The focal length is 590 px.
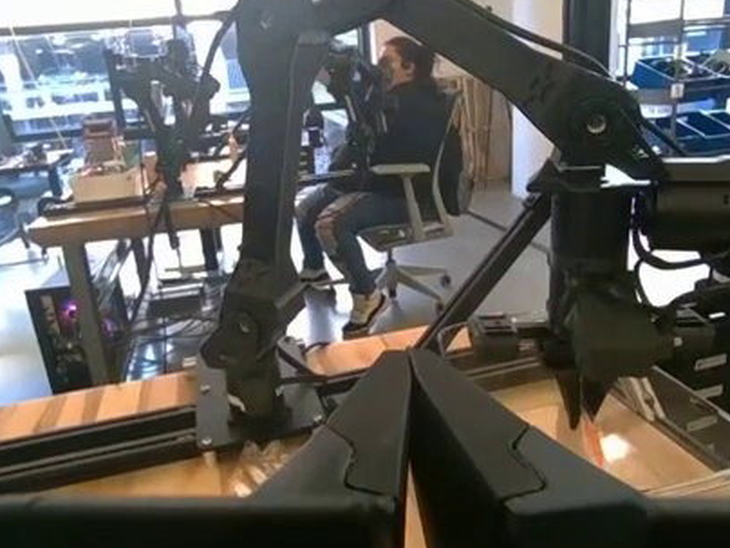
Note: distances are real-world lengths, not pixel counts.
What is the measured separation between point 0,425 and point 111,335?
1.492 meters

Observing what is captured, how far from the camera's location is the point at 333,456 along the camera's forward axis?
66mm

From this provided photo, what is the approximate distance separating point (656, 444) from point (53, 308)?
7.719ft

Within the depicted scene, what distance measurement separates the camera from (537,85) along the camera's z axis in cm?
40.4

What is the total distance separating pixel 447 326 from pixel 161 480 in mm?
312

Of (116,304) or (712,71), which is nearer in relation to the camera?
(116,304)

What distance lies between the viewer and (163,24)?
364.9 cm

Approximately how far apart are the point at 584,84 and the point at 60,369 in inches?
96.87

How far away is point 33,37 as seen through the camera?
3584 mm

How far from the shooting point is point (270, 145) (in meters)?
0.486

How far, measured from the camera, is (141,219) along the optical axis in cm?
178.1

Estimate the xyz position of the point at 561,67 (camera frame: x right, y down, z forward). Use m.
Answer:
(0.133, -0.140, 0.394)

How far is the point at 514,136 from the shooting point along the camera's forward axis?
4.628 meters

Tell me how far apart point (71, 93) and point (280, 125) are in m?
3.835

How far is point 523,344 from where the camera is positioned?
472mm

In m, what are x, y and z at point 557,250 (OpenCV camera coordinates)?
(0.146, -0.018, 0.444)

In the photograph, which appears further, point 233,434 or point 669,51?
point 669,51

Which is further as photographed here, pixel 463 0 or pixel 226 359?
pixel 226 359

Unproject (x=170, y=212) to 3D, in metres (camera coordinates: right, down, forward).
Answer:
(-0.597, -0.189, 1.788)

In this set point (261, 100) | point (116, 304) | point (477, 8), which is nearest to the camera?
point (477, 8)

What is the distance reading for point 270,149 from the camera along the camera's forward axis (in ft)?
1.599

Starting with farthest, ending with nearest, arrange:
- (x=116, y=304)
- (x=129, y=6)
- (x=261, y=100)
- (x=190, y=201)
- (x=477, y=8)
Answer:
(x=129, y=6)
(x=116, y=304)
(x=190, y=201)
(x=261, y=100)
(x=477, y=8)

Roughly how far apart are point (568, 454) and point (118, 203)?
6.608 feet
